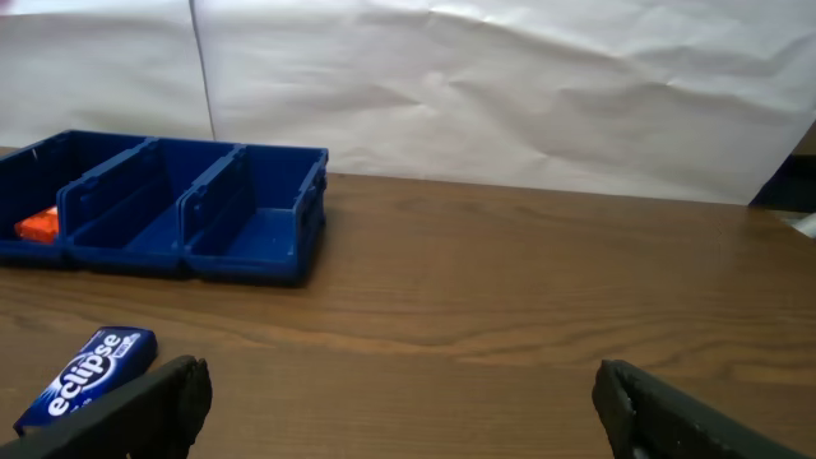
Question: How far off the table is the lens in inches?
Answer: 9.7

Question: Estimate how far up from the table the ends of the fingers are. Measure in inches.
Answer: 6.6

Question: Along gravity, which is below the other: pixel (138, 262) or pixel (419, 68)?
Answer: pixel (138, 262)

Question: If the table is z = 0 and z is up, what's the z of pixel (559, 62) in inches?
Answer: 7.1

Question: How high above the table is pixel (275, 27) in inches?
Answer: 7.6

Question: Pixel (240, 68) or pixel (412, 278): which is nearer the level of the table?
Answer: pixel (412, 278)

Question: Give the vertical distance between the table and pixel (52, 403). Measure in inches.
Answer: 1.0

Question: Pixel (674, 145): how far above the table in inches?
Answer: 3.5

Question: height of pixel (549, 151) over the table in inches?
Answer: 2.5

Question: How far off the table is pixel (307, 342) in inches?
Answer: 0.0

